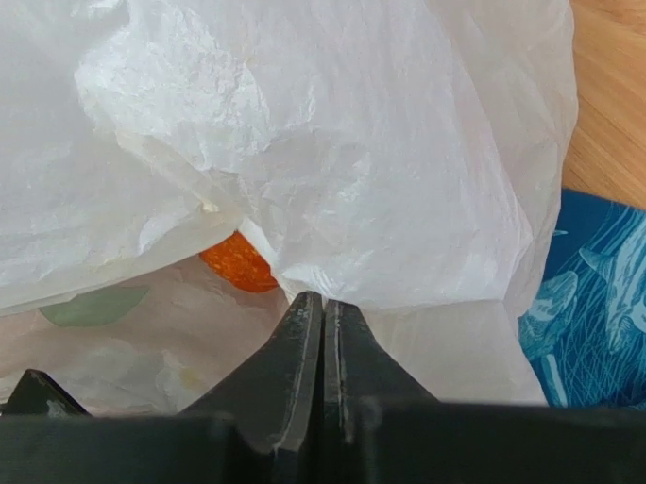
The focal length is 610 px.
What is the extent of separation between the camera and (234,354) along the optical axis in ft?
1.153

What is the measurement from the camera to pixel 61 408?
9.35 inches

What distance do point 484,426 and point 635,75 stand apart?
0.376m

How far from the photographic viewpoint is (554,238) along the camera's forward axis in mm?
338

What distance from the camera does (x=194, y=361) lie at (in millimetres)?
338

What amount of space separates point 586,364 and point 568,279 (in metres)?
0.047

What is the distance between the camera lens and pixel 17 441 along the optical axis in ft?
0.108

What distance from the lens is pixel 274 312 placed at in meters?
0.357

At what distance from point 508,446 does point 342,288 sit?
12.1 centimetres

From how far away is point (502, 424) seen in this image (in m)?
0.033

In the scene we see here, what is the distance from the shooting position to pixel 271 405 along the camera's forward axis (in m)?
0.082

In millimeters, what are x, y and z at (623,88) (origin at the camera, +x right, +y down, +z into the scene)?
(174, -89, 350)

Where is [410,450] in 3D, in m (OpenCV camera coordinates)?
(0.005, 0.011, 0.033)

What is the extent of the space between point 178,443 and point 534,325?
1.099 ft

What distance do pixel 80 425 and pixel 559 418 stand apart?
1.04 inches

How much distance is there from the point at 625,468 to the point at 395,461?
0.039 ft

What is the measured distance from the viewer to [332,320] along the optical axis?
0.124 m

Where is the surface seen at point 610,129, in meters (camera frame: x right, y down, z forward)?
(0.166, -0.065, 0.349)
